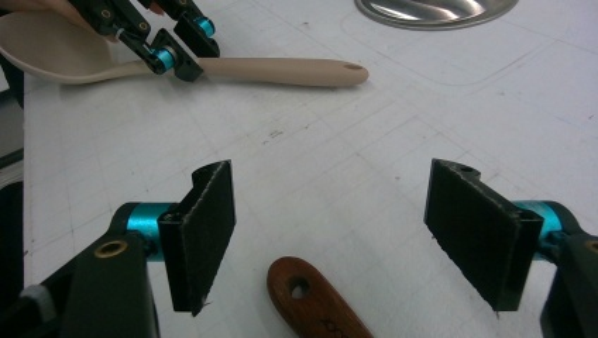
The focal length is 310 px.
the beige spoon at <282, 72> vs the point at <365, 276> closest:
point at <365, 276>
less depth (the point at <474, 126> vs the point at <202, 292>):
point at <202, 292>
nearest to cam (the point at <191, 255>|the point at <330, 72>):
point at <191, 255>
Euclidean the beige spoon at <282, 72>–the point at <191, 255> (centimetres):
17.9
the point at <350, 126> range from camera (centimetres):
19.9
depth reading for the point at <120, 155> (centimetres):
21.5
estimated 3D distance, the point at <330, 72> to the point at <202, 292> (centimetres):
18.1
